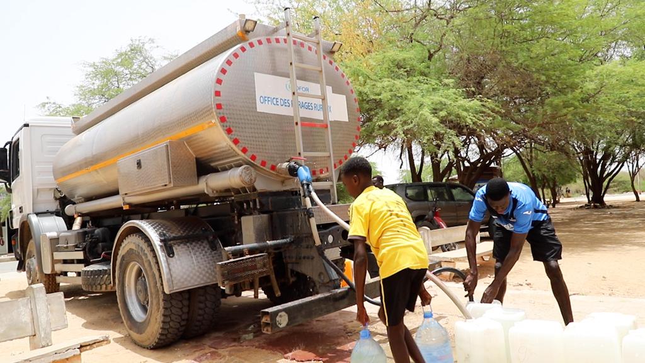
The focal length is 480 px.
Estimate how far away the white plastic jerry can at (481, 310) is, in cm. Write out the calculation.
Edges: (466, 309), (502, 306)
Real size ≈ 24.6 cm
Size in pixels = √((502 - 466)² + (309 - 306)²) = 36 px
Distance from the camera = focal length · real size / size in pixels = 480 · 24.6 / 36 = 328.0 cm
